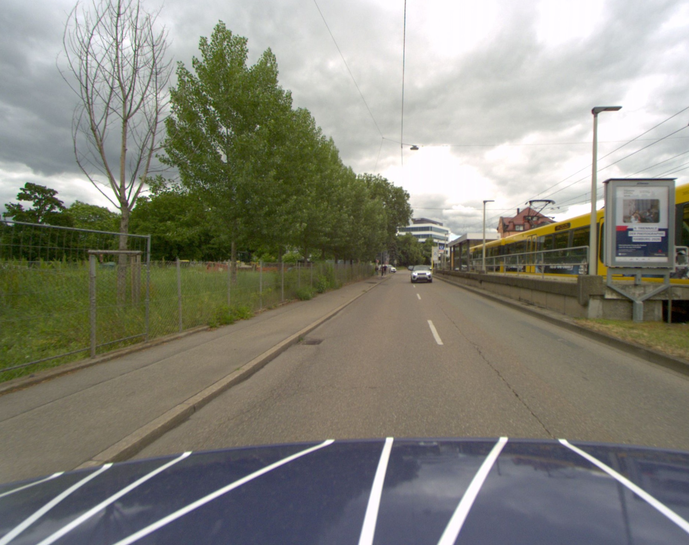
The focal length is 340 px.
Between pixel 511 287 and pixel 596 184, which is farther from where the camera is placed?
pixel 511 287

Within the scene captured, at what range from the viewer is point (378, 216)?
35414 millimetres

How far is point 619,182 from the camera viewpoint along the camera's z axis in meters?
6.58

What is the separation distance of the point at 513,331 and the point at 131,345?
786 centimetres

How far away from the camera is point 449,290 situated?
1981cm

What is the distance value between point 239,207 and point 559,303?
10.5m

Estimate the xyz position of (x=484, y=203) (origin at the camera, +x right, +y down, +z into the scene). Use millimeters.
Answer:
(7958, -3896, 18101)

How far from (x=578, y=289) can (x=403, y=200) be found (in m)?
56.9

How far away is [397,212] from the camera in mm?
59917

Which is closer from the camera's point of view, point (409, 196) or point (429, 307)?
point (429, 307)

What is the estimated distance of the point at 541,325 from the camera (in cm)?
813

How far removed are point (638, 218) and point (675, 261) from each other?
4.01 feet

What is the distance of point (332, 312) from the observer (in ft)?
40.1

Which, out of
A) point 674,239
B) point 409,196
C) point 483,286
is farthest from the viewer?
point 409,196

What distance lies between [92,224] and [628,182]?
3374 inches

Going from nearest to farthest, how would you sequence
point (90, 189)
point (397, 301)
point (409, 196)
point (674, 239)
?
point (674, 239)
point (90, 189)
point (397, 301)
point (409, 196)

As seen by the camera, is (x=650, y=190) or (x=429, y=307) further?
(x=429, y=307)

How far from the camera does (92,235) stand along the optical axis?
7148cm

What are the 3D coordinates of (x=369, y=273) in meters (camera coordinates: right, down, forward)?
(3.49, 0.05, 42.60)

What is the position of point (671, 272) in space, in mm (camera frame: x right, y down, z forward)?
(7223, -3, 6509)

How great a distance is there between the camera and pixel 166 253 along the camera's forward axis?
175 feet

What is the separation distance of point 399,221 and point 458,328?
56.8 meters

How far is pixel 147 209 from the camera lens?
192ft
